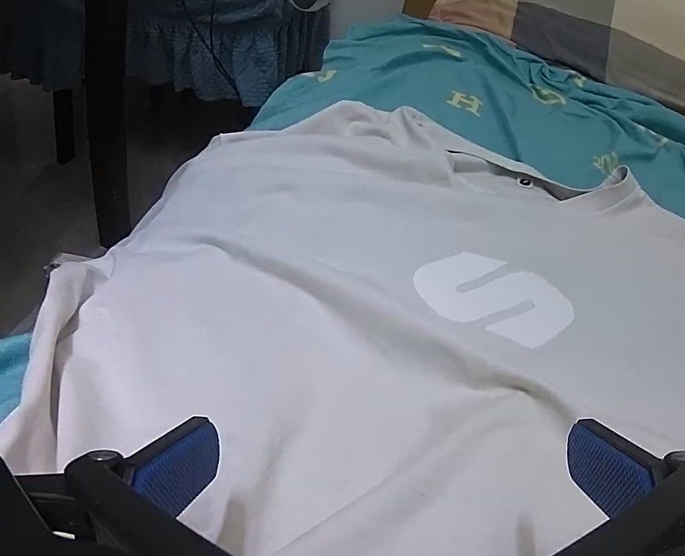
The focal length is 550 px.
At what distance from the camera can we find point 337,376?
0.854 ft

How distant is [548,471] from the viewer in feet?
0.742

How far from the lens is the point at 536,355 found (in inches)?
11.28

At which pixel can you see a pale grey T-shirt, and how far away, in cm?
[360,339], 28.0 cm

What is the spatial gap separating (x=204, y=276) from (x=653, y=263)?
329 mm

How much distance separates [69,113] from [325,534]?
113.9 centimetres

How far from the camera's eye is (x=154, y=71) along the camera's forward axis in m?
0.968

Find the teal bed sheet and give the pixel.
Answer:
[536,104]

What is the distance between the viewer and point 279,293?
0.985 ft

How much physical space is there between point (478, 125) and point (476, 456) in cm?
42.2

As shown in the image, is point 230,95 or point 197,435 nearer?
point 197,435

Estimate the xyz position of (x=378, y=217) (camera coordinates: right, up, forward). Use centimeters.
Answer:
(2.4, 4.1, 36.8)

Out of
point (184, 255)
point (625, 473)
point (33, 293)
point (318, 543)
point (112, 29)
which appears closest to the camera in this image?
point (625, 473)

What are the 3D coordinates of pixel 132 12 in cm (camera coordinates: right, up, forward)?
(-40.1, 49.1, 88.2)

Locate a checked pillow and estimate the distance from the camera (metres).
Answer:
[601, 9], 0.803 metres

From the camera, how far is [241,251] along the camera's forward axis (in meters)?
0.320

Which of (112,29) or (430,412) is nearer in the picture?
(430,412)

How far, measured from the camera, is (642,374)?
28.0 centimetres

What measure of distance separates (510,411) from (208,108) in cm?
125.0

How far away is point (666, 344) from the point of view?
30.4 centimetres
